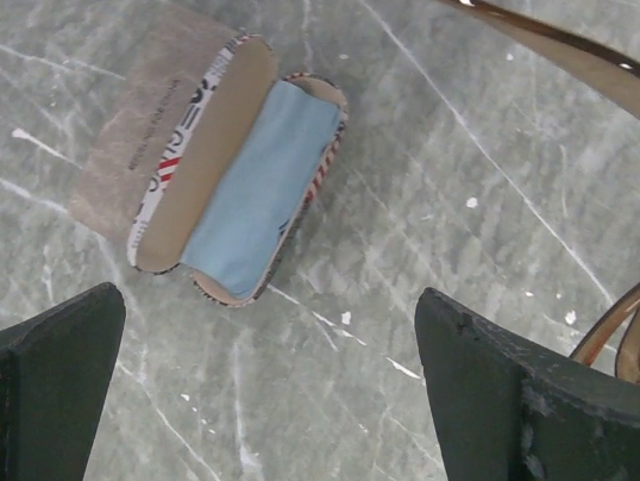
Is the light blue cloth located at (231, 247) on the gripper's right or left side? left
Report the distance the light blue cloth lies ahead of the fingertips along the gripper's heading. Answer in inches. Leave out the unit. 5.1
